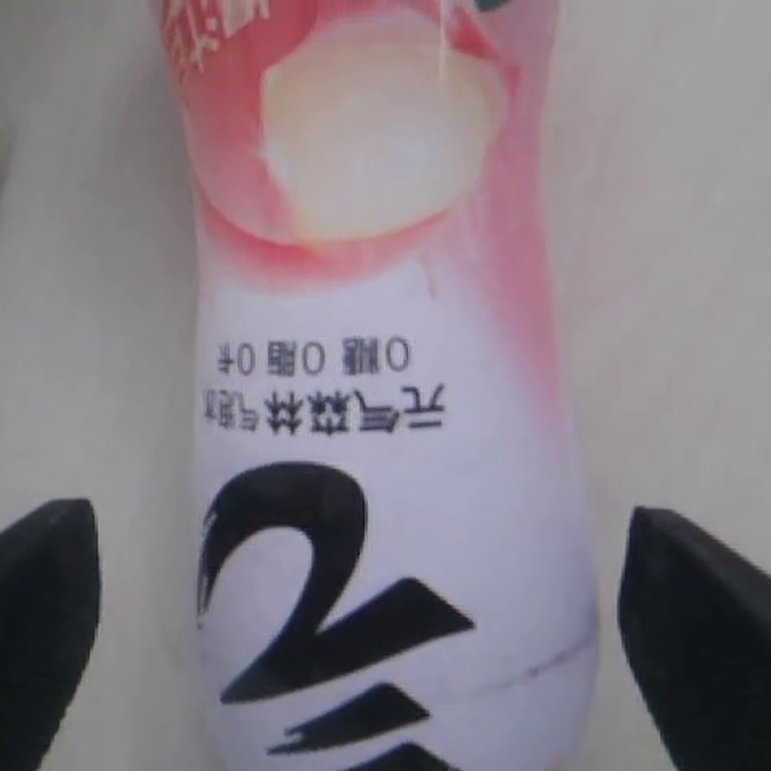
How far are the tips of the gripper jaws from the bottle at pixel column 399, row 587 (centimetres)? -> 1.9 centimetres
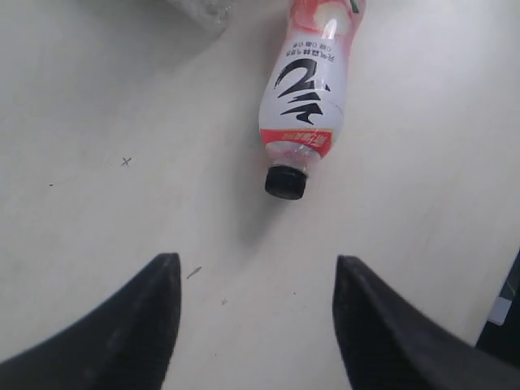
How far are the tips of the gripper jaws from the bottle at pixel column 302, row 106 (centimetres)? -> 19.0 centimetres
